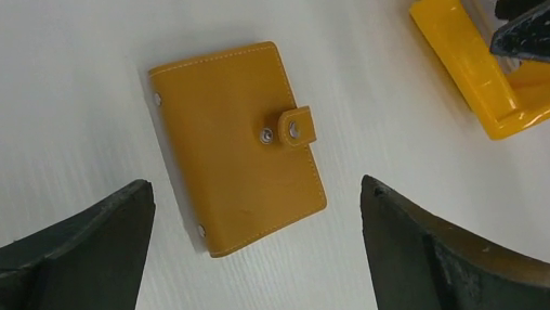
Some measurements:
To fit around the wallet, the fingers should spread 7.9 centimetres.
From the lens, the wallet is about 23.0 centimetres away.
